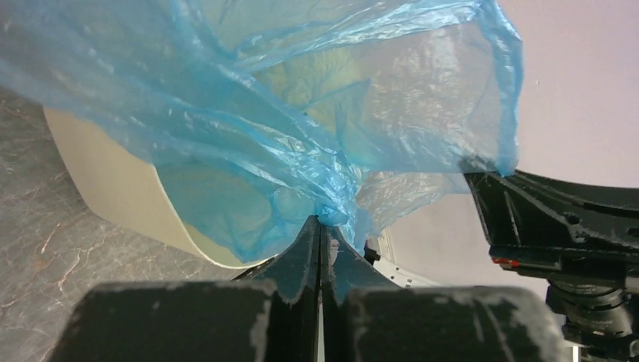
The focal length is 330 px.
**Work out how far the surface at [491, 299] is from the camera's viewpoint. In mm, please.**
32 mm

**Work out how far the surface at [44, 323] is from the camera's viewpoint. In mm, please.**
338 mm

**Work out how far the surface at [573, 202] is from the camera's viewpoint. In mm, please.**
229 mm

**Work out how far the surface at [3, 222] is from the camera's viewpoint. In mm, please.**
316 mm

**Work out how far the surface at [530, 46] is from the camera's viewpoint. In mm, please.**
564 mm

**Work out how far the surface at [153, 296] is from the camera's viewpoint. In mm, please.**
32 mm

